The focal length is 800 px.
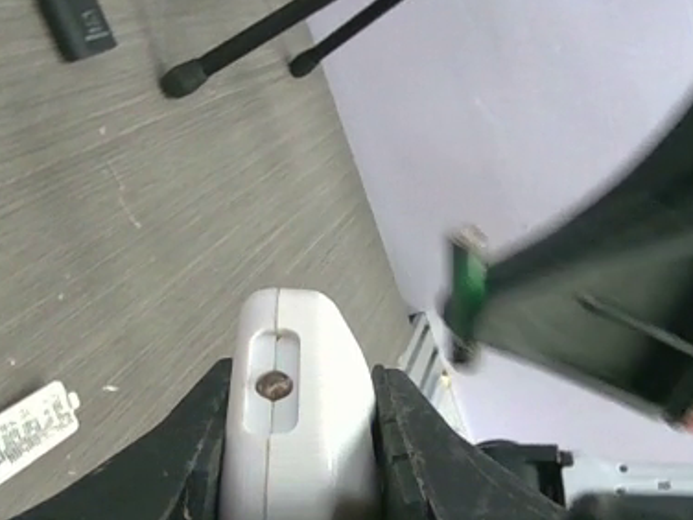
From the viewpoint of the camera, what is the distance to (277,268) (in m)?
0.572

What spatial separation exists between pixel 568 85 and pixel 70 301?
53.1cm

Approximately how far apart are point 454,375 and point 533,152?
265 millimetres

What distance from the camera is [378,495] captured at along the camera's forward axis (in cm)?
10.9

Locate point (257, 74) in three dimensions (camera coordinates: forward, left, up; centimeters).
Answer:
(61.9, 7.0, 14.3)

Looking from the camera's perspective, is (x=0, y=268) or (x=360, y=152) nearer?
(x=0, y=268)

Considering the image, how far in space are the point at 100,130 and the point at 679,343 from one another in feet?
0.999

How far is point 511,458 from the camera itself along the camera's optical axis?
0.536 m

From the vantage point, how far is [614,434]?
2.778 feet

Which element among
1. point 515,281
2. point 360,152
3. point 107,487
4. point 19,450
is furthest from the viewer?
point 360,152

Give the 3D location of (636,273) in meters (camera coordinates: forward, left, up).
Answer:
(0.230, -0.083, -0.004)

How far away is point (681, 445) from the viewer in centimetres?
82.4

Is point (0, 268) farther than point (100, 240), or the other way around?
point (100, 240)

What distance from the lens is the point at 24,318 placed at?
33.7 centimetres

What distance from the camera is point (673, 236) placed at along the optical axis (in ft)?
0.746

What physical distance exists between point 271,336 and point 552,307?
13.3 cm

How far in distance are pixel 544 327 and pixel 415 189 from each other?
0.579 metres

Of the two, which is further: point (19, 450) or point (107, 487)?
point (19, 450)

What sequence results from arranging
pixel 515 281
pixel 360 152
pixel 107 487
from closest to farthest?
pixel 107 487, pixel 515 281, pixel 360 152

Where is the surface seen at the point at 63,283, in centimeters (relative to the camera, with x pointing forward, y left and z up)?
(36.5, 13.1, -1.1)

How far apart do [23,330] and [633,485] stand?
15.52 inches

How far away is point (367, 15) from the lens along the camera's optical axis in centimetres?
62.8

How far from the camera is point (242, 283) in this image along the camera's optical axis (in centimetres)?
51.8
